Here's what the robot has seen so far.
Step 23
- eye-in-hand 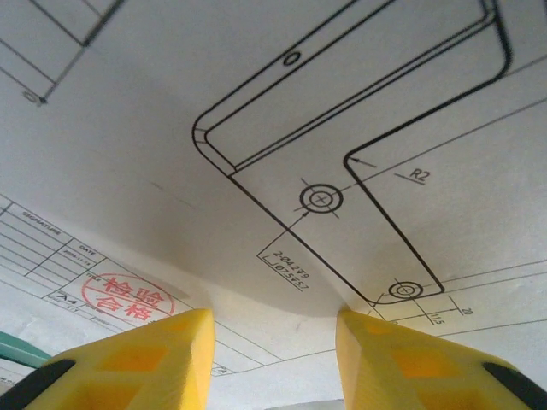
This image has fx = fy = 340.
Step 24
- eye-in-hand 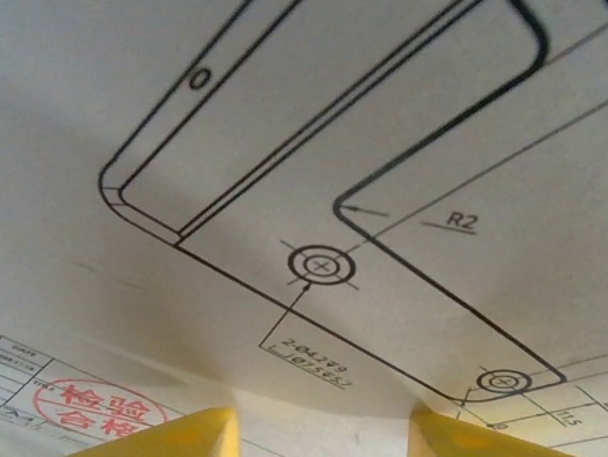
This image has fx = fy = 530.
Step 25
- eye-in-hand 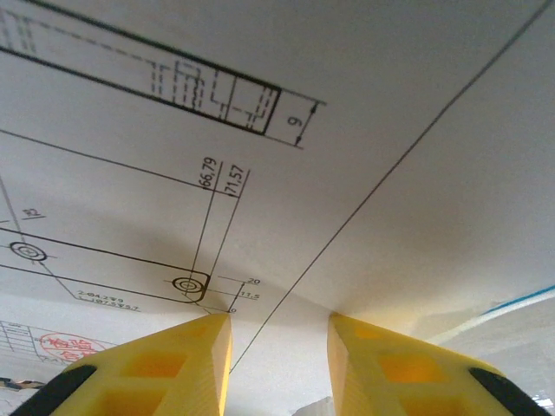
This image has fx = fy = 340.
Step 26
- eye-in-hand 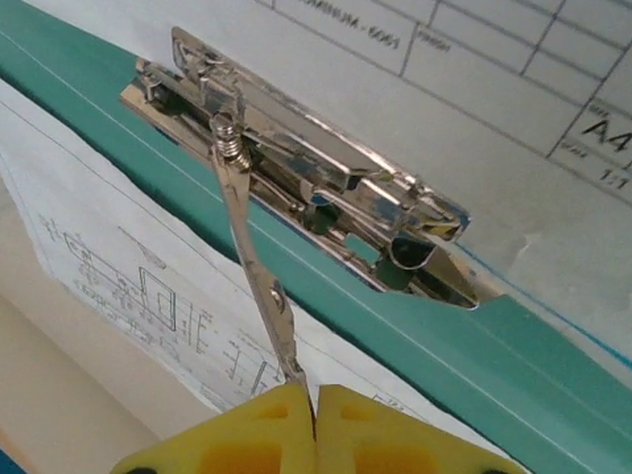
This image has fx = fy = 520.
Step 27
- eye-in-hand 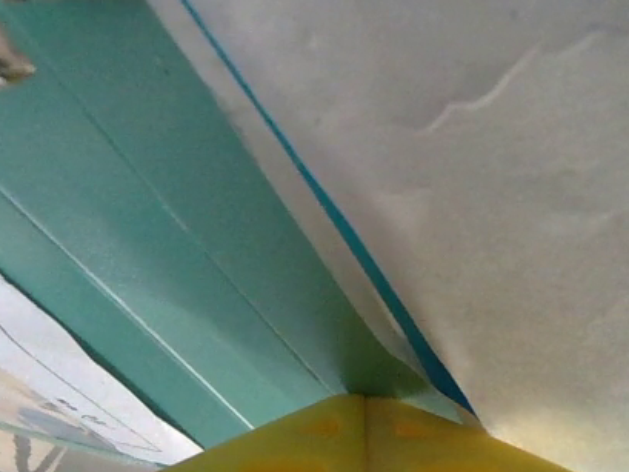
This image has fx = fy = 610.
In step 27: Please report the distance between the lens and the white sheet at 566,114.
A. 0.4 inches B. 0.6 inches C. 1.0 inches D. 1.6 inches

D.

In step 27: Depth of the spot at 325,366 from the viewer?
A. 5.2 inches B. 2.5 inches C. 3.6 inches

C.

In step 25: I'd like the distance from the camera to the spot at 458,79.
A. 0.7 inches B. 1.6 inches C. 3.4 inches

B.

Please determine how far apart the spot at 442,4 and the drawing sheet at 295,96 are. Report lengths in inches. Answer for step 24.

0.5 inches.

